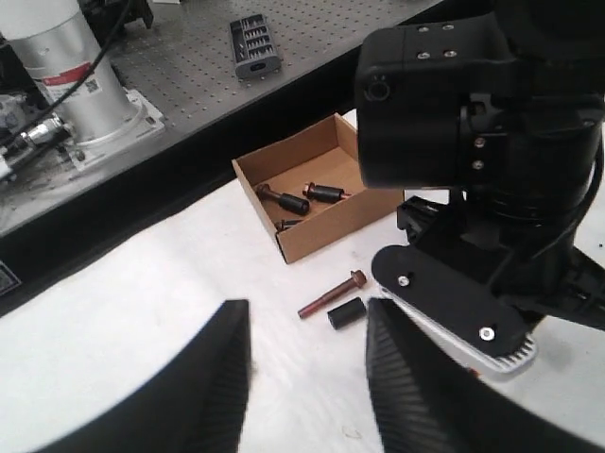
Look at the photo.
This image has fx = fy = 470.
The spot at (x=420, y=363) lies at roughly 8.4 cm from the camera.
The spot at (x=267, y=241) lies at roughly 52.0 cm from the camera.
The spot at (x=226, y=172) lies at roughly 65.6 cm from the camera.
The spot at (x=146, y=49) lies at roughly 85.1 cm from the camera.
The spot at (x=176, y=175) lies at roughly 62.8 cm from the camera.
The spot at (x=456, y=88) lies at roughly 19.1 cm from the camera.
